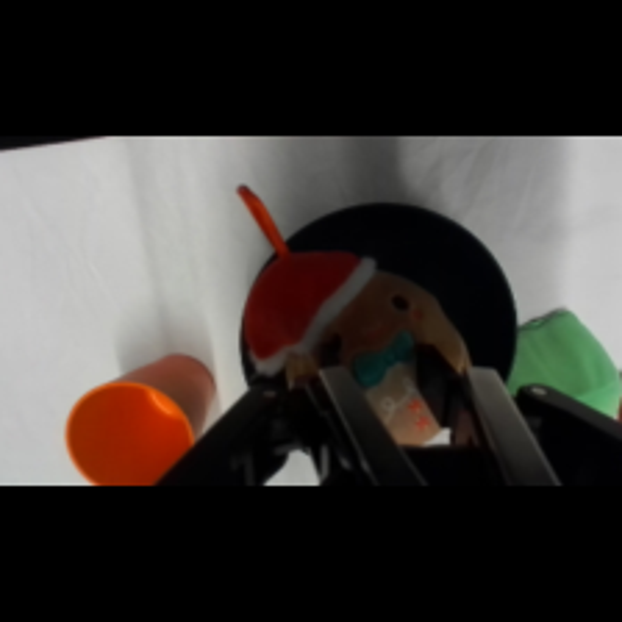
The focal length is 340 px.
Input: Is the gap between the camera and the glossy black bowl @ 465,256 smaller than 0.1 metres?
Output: No.
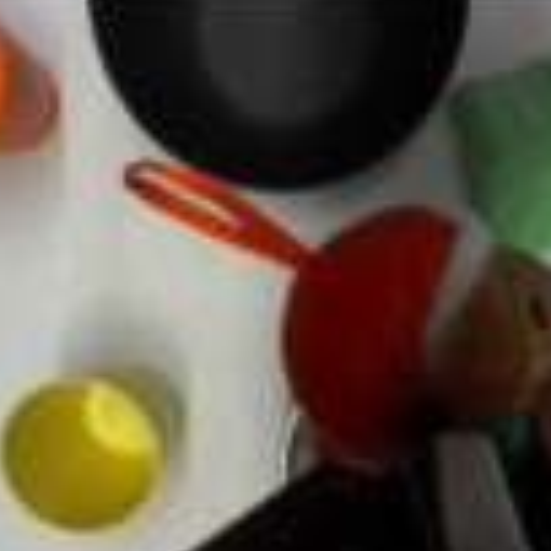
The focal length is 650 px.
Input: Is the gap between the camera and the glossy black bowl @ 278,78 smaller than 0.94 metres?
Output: Yes.
